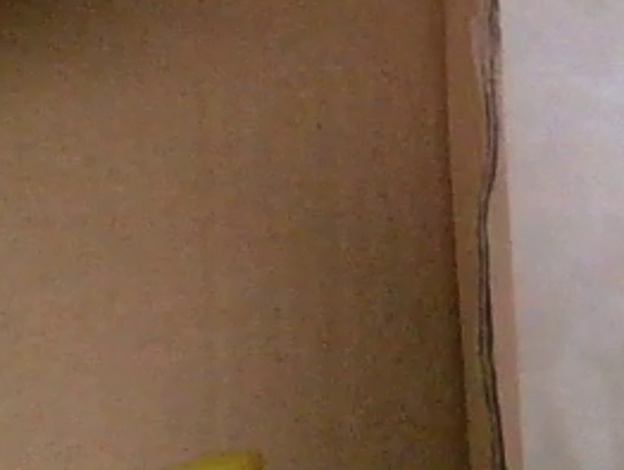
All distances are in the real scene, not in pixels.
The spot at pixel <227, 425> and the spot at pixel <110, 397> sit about 1.6 cm from each other.
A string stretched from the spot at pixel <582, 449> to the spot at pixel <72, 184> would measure 7.6 cm.
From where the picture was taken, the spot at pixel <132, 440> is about 12.8 cm away.
